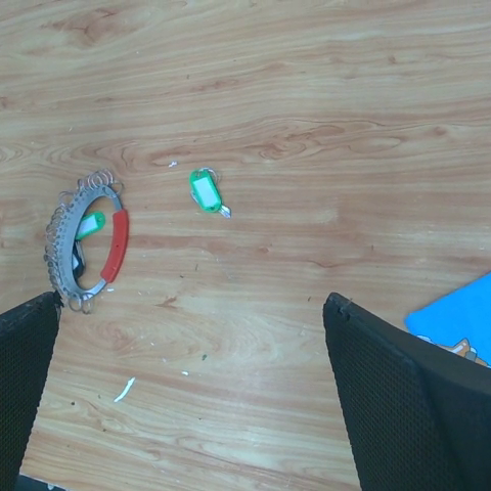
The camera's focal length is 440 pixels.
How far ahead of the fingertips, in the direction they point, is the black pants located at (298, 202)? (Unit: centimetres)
No black pants in view, so I can't say.
